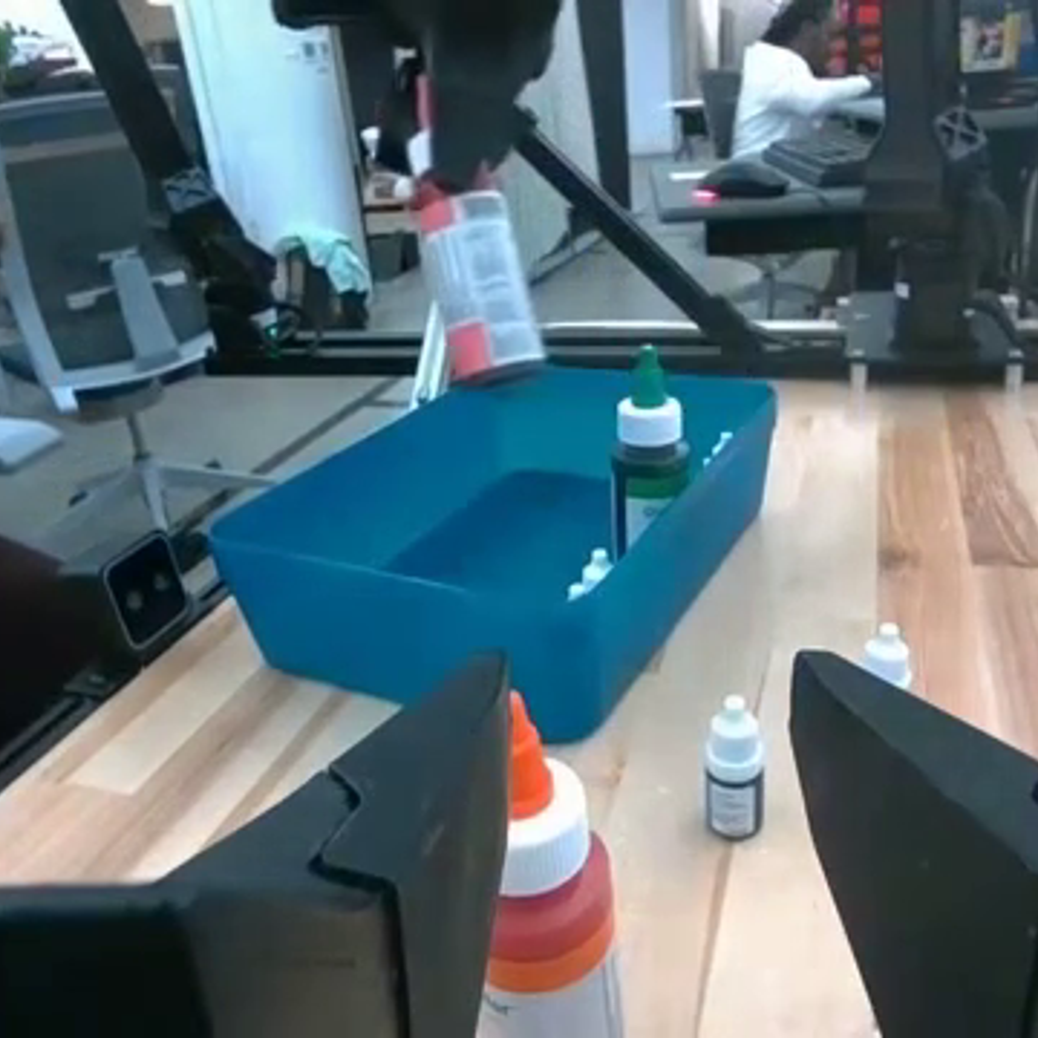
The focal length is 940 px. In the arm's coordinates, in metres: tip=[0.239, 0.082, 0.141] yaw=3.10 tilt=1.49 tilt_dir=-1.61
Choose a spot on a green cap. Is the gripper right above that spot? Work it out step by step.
Green cap: pixel (653, 384)
Going straight down, the gripper lands: below the image
Offset right in the image ≈ 0.028 m
Offset up in the image ≈ 0.295 m
Image right, in the arm's axes = (cos(yaw), sin(yaw)) = (cos(3.10), sin(3.10)) = (-0.999, 0.042)
Image up, in the arm's axes = (-sin(yaw), cos(yaw)) = (-0.042, -0.999)
Move = offset right · image right + offset up · image up = 0.028 · (-0.999, 0.042) + 0.295 · (-0.042, -0.999) = (-0.040, -0.294) m
New position = tip + move = (0.239, 0.082) + (-0.040, -0.294) = (0.199, -0.212) m
Distance to move = √((-0.040)² + (-0.294)²) = 0.297 m
Lined up (within 0.02 m)? 0.297 ≥ 0.02, so no
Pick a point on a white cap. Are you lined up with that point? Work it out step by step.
White cap: pixel (736, 745)
Going straight down, the gripper lands: below the image
Offset right in the image ≈ 0.042 m
Offset up in the image ≈ 0.148 m
Image right, in the arm's axes = (cos(yaw), sin(yaw)) = (cos(3.10), sin(3.10)) = (-0.999, 0.042)
Image up, in the arm's axes = (-sin(yaw), cos(yaw)) = (-0.042, -0.999)
Move = offset right · image right + offset up · image up = 0.042 · (-0.999, 0.042) + 0.148 · (-0.042, -0.999) = (-0.048, -0.146) m
New position = tip + move = (0.239, 0.082) + (-0.048, -0.146) = (0.191, -0.064) m
Distance to move = √((-0.048)² + (-0.146)²) = 0.154 m
Lined up (within 0.02 m)? 0.154 ≥ 0.02, so no
